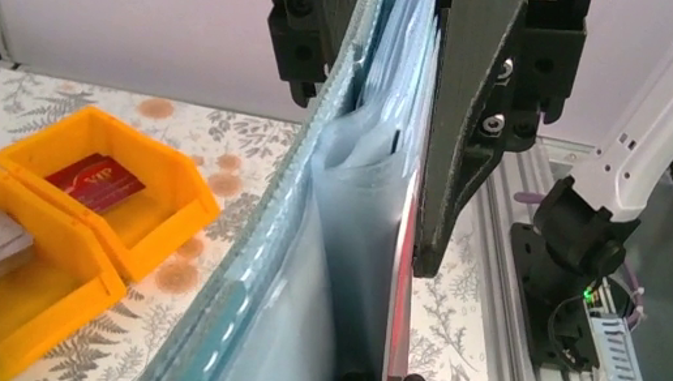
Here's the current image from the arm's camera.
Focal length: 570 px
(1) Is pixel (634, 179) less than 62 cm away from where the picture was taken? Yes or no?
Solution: yes
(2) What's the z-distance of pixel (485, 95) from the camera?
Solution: 14.9 cm
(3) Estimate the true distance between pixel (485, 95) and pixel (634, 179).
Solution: 39.8 cm
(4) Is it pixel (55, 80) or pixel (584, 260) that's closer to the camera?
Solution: pixel (584, 260)
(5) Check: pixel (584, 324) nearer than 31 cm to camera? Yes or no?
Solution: no
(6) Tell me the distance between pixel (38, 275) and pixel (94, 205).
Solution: 8.5 cm
